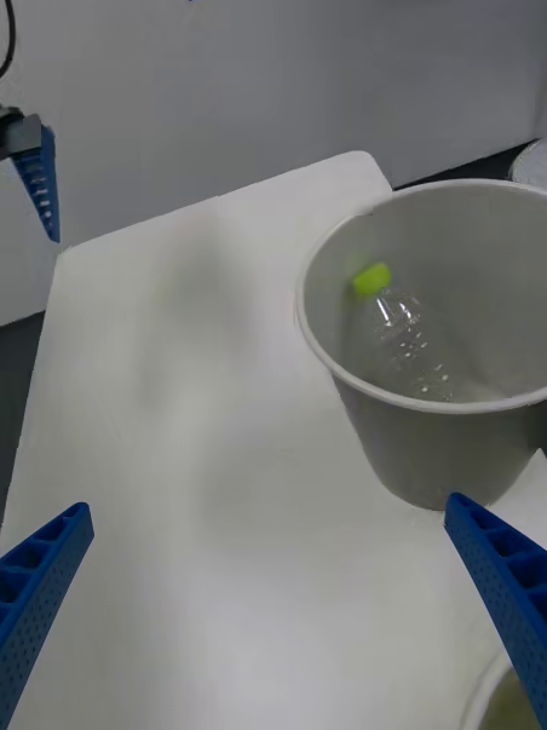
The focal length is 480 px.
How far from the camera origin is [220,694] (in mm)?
402

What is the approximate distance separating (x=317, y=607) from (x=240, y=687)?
0.094 meters

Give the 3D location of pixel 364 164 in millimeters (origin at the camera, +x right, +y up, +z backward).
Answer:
(156, 344, -819)

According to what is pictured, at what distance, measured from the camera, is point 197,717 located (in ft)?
1.299

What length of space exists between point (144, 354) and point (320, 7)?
133.0 cm

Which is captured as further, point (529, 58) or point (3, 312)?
point (3, 312)

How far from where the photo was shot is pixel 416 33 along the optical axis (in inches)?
60.42

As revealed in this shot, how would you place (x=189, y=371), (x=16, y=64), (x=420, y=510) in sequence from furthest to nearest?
(x=16, y=64) > (x=189, y=371) > (x=420, y=510)

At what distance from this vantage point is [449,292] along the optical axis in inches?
17.22

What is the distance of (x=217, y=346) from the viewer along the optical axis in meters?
0.653

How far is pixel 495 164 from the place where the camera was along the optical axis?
76.12 inches

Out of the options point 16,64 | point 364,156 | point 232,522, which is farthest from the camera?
point 16,64

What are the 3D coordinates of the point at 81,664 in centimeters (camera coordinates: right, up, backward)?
(-18.3, -28.6, -44.4)

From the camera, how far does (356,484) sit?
48.6cm

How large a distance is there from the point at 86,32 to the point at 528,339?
1521 mm

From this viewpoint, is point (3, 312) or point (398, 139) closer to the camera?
point (398, 139)

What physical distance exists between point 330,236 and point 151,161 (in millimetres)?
1523

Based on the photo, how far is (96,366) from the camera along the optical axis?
27.11 inches

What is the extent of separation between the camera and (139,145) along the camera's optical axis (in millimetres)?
1626

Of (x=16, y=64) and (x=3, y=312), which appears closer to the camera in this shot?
(x=16, y=64)

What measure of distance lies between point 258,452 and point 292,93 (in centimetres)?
146.2

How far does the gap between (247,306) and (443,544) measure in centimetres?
40.3

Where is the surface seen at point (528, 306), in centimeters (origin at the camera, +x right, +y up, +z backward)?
(21.1, 4.8, -39.4)
